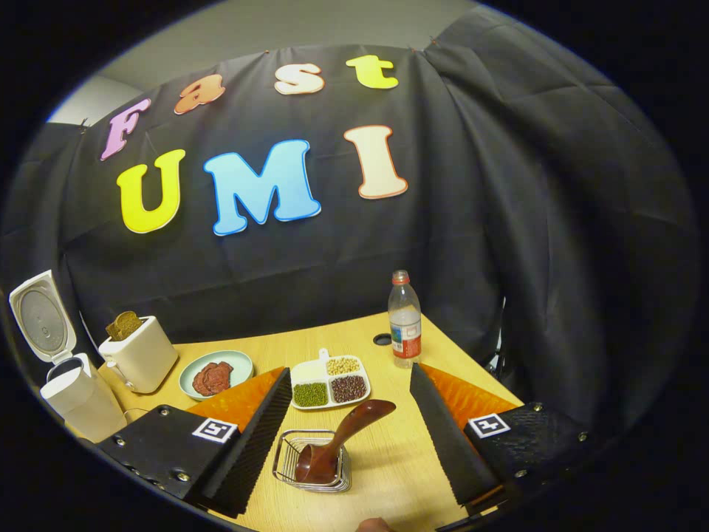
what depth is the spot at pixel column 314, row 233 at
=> 72.6cm
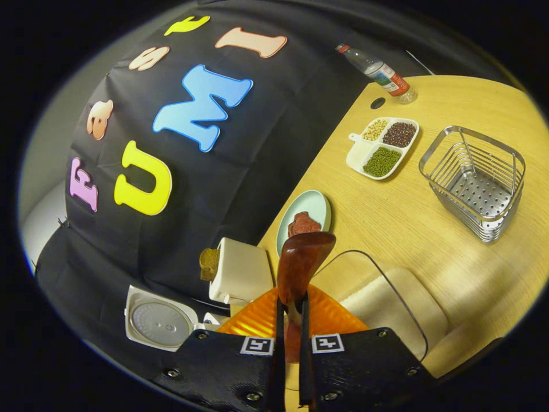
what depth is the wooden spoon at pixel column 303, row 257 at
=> 9.2cm
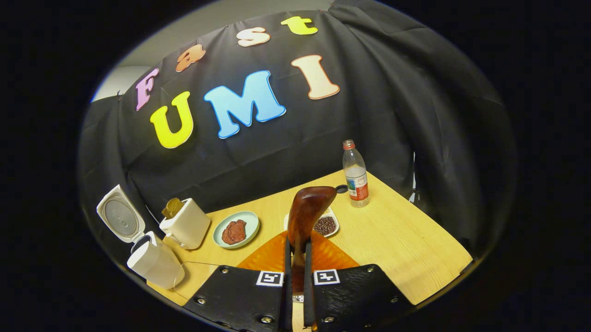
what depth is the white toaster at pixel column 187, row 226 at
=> 41.8cm
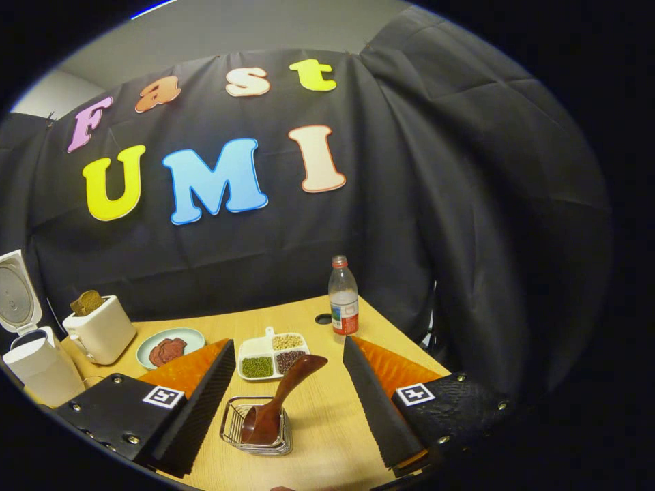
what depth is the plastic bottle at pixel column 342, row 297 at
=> 42.5cm
